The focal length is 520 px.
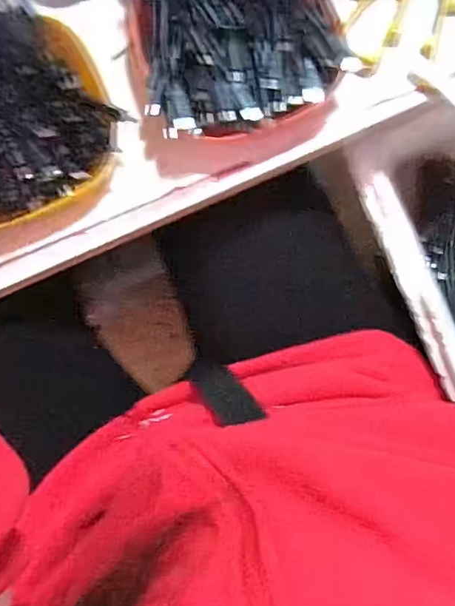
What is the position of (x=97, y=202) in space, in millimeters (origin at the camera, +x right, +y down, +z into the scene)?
(-91, -71, 385)

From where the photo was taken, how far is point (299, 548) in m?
0.24

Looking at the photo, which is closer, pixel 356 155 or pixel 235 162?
pixel 235 162

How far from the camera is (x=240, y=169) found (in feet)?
1.25

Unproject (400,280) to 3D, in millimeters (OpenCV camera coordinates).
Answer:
(154, -19, 447)

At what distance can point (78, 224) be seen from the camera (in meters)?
0.39

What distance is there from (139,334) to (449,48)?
0.36 meters

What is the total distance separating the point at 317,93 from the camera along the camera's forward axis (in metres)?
0.35

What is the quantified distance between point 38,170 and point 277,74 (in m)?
0.17

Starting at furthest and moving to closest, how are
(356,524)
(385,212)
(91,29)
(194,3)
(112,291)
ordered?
1. (112,291)
2. (385,212)
3. (91,29)
4. (194,3)
5. (356,524)

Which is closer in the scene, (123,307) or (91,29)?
(91,29)

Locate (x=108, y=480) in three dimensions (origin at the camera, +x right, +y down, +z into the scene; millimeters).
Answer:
(-84, 128, 379)

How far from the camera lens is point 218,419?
15.10 inches

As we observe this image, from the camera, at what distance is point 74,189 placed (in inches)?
14.52

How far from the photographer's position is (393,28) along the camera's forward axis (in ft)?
1.25

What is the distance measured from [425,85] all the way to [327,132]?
0.261ft

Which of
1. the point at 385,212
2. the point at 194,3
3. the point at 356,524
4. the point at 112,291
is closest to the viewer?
the point at 356,524

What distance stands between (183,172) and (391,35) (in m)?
0.19

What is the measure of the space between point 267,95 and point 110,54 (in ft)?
0.45

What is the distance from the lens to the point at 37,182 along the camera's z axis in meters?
0.35

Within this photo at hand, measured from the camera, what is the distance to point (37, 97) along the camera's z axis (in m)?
0.36

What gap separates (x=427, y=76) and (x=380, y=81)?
0.03 metres

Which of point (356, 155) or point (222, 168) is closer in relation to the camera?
point (222, 168)
